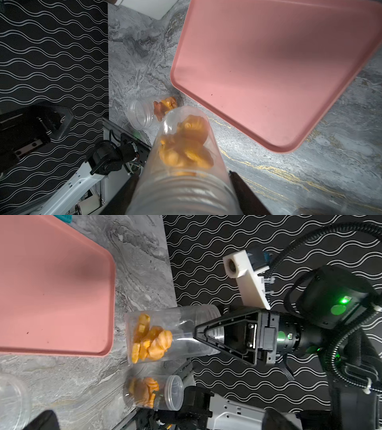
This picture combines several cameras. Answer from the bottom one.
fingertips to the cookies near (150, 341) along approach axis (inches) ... 6
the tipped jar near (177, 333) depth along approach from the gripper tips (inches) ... 7
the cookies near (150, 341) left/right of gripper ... left
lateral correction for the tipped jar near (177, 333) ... right
